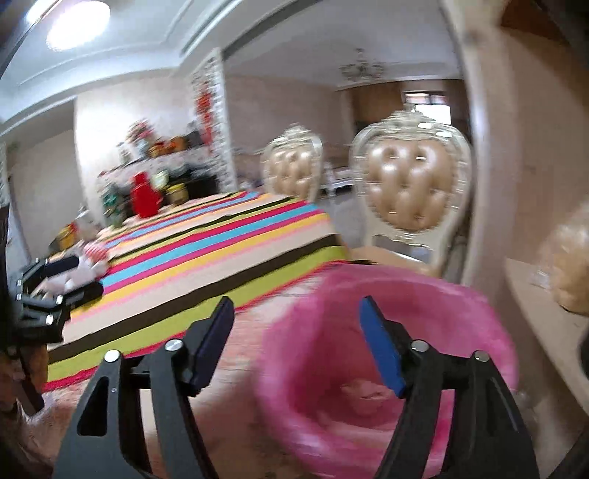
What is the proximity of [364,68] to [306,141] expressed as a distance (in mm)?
2914

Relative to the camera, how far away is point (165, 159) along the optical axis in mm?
2415

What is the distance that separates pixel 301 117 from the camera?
4205 millimetres

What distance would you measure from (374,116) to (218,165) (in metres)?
4.016

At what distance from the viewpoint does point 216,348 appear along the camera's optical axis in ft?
0.275

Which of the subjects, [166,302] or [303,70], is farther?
[303,70]

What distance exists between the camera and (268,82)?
137.18 inches

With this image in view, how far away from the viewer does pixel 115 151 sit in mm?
2072

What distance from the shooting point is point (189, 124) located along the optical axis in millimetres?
2680

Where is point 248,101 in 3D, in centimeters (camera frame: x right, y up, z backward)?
(-84.6, 246.6, -334.8)

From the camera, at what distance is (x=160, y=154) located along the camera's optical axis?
2400 mm

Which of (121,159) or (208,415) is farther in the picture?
(121,159)

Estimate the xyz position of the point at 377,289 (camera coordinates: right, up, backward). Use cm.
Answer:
(10.1, -5.8, -26.7)

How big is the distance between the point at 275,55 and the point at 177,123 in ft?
5.984

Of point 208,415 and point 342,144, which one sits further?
point 342,144

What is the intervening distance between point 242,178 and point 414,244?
2.851 meters

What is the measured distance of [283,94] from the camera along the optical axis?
377.3cm
